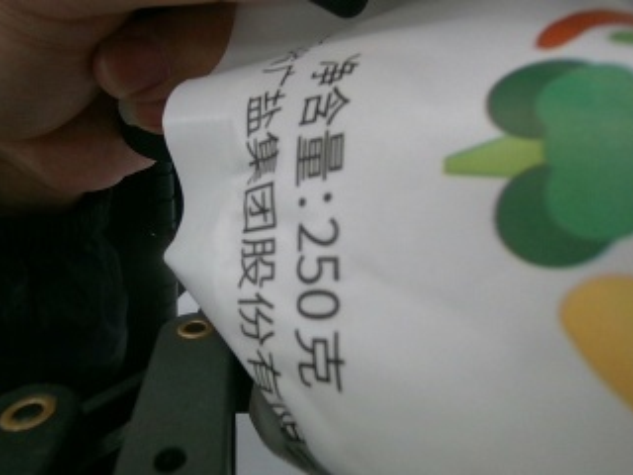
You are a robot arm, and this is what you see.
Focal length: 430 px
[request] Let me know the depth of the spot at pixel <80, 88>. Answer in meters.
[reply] 0.098 meters
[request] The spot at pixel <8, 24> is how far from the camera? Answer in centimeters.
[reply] 7.9 centimeters
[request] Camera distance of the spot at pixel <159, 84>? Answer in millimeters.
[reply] 99 millimeters
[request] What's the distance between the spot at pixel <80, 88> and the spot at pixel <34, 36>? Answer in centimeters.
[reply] 1.7 centimeters
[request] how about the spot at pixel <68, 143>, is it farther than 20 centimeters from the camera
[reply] nope
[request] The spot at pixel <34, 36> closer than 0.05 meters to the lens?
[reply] nope
